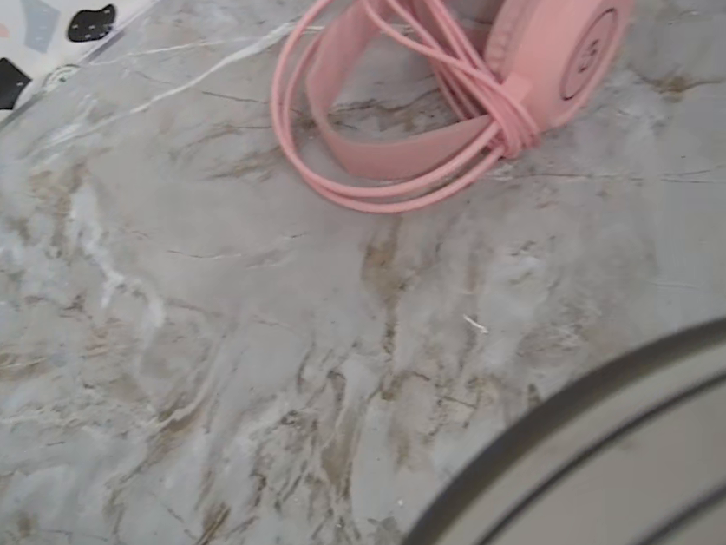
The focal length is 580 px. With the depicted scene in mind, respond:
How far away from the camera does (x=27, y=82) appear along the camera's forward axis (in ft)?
1.746

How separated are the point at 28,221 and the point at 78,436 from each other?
17.7 centimetres

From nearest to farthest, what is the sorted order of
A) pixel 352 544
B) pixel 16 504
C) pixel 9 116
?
pixel 352 544
pixel 16 504
pixel 9 116

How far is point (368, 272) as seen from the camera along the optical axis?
0.386 m

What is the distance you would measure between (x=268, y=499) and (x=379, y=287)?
0.141m

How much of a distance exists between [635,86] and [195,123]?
12.72 inches

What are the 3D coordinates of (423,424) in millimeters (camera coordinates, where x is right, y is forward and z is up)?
(34, 334, -84)

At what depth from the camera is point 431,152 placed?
376 mm

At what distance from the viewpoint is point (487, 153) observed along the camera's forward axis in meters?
0.404

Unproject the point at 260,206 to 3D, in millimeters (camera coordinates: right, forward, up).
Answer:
(-75, 422, 41)

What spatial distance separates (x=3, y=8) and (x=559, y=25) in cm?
43.5

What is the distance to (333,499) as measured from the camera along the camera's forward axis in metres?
0.320

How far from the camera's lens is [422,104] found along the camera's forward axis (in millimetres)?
446

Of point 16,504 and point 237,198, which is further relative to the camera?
point 237,198

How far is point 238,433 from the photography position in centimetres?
34.5

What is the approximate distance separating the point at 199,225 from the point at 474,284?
0.199 meters

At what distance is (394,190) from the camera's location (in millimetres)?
373

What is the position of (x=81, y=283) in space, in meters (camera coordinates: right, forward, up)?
(-0.203, 0.412, -0.009)

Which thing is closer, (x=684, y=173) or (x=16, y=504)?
(x=16, y=504)

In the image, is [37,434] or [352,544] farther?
[37,434]

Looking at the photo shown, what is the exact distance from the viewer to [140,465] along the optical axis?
0.343 meters

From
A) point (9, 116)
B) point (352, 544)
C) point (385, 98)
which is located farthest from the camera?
point (9, 116)

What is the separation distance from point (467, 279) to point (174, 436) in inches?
8.07
